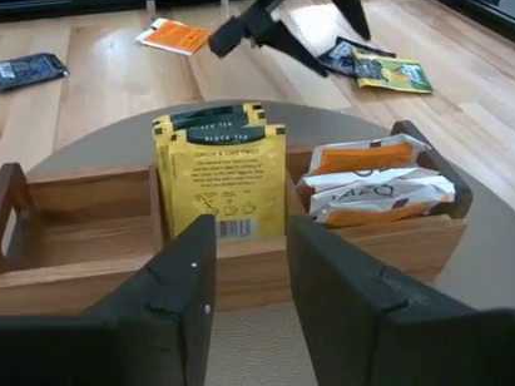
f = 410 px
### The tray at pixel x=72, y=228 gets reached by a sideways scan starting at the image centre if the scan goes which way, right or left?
left

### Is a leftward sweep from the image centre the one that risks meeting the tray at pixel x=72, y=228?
yes

